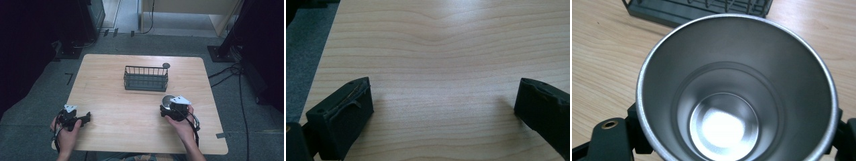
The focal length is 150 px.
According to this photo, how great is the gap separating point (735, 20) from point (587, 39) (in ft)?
0.88

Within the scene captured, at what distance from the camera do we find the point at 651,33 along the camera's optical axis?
0.23m

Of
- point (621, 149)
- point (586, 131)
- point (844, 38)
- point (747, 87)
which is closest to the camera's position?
point (621, 149)

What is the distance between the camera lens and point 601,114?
16.5 centimetres

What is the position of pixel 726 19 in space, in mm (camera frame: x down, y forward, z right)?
(-29, 70, 6)

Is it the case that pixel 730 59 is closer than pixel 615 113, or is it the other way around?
pixel 730 59

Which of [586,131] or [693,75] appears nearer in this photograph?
[693,75]

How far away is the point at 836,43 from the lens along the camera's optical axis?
0.710 feet

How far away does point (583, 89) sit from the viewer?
0.18 m

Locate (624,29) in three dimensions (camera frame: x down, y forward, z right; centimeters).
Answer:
(-8.4, 24.1, -14.9)

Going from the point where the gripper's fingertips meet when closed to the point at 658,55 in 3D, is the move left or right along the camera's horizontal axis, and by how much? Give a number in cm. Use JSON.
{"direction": "left", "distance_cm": 3.3}

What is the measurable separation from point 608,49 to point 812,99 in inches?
10.30

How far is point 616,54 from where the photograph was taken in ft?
0.70

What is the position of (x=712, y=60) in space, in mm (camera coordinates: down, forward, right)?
(-12, 87, 0)

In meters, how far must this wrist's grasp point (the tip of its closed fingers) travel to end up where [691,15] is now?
0.16

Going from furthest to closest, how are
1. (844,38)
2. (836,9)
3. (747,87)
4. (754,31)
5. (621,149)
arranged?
(836,9)
(844,38)
(747,87)
(754,31)
(621,149)

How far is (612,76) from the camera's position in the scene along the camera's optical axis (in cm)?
19.3

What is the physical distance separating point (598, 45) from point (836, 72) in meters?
0.34

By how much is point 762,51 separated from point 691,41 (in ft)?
0.12

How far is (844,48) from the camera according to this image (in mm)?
210

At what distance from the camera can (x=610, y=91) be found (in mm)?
181

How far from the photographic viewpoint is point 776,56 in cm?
7.2

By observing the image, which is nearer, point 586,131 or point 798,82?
point 798,82

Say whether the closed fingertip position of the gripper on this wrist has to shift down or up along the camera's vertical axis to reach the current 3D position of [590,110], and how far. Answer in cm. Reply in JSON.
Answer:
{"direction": "down", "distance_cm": 2.8}

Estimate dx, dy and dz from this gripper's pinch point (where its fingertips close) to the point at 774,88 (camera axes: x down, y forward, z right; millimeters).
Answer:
(-2, -31, 25)

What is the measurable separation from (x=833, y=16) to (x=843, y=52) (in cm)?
8.6

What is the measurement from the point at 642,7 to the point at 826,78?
0.925 ft
